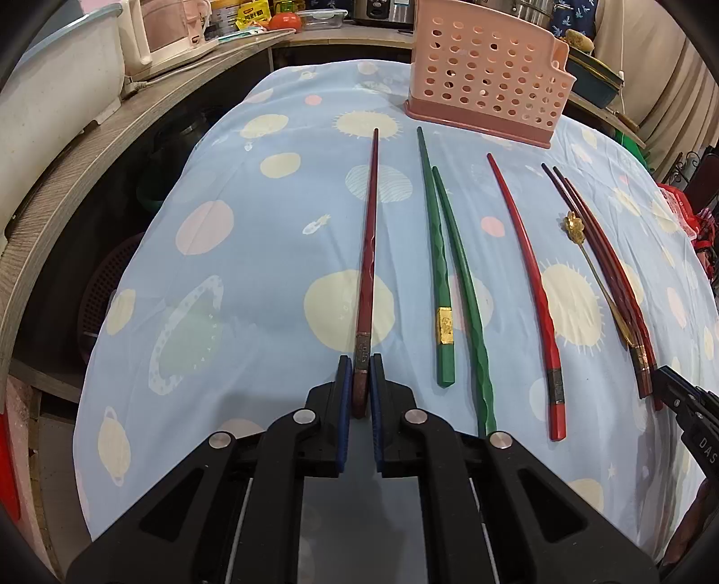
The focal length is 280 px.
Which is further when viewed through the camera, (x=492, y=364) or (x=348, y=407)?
(x=492, y=364)

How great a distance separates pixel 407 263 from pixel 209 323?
11.5 cm

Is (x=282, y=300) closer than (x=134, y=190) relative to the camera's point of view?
Yes

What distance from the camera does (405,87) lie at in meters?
0.302

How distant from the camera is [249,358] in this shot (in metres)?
0.124

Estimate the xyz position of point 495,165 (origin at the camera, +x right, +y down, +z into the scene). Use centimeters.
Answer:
(12.2, -11.5, 21.0)

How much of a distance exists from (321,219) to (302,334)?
0.252 ft

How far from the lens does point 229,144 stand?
224mm

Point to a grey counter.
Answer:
(102,129)

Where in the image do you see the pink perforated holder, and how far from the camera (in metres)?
(486, 76), 0.192 metres

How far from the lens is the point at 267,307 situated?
13.9 centimetres

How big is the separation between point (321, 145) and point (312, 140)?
1.3 cm

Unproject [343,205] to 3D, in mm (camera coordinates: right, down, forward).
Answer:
(-11, -57, 177)

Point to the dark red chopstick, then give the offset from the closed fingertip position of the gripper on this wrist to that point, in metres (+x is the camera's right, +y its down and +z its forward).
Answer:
(370, 251), offset (0.006, -0.058, 0.027)

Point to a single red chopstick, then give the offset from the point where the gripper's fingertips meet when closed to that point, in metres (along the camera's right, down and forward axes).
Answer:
(534,277), offset (0.111, -0.044, 0.020)

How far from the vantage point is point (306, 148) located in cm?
21.4

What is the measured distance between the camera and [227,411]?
0.110m

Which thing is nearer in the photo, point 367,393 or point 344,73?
point 367,393

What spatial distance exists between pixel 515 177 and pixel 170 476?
0.950 ft

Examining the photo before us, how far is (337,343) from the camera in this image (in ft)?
0.430

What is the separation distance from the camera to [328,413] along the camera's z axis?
0.080 m
